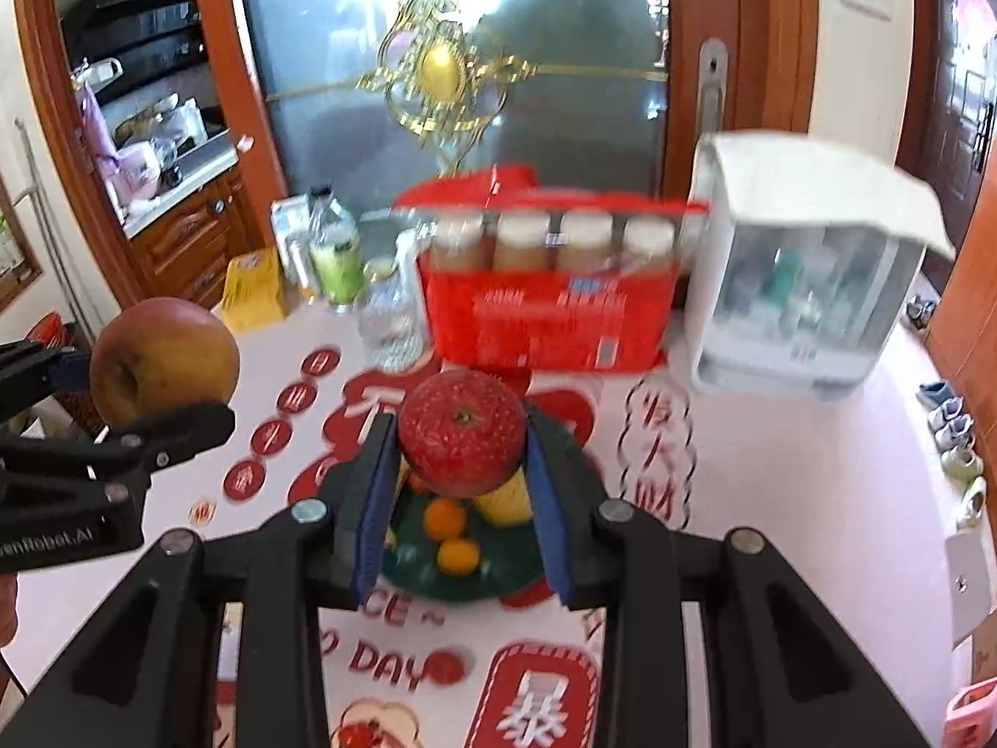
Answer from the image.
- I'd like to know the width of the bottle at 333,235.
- ~7.1 cm
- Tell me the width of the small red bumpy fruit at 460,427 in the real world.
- ~3.3 cm
